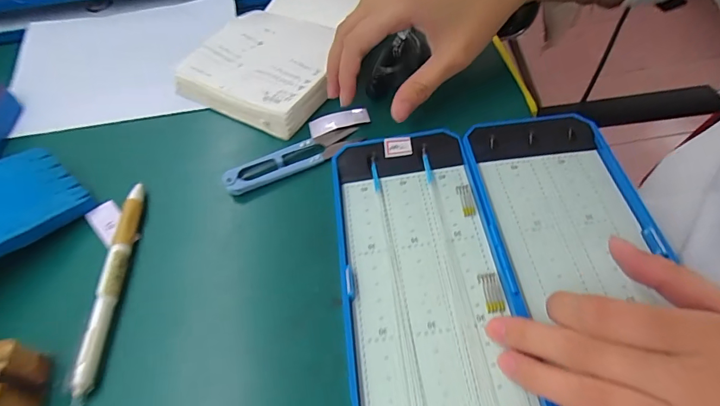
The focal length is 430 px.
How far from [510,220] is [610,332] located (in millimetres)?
96

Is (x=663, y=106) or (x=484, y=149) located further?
(x=663, y=106)

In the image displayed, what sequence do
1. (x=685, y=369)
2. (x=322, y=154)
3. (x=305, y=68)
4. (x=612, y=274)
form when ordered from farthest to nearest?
(x=305, y=68) → (x=322, y=154) → (x=612, y=274) → (x=685, y=369)

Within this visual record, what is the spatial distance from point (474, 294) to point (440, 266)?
0.02 meters

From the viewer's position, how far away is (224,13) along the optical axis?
17.97 inches

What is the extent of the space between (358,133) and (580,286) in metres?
0.18

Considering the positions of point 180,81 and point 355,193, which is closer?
point 355,193

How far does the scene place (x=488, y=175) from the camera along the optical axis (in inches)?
11.04

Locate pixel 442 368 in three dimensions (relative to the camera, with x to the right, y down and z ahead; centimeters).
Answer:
(4.0, 8.1, 21.4)

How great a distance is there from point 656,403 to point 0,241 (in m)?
0.35

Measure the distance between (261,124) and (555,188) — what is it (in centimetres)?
21.6

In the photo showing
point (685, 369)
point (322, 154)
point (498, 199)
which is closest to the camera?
point (685, 369)

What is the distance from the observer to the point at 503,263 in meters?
0.23

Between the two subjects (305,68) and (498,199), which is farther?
(305,68)

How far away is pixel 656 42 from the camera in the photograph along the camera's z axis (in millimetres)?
559

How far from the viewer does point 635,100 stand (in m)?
0.48

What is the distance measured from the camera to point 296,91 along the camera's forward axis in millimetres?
336

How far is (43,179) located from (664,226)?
43.8 centimetres

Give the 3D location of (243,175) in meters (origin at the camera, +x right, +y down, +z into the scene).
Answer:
(-0.083, -0.019, 0.306)

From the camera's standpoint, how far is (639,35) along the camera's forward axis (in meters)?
0.56

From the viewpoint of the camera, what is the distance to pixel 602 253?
0.792 ft

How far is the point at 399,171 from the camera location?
288mm

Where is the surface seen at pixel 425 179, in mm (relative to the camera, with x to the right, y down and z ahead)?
(43, -16, 282)
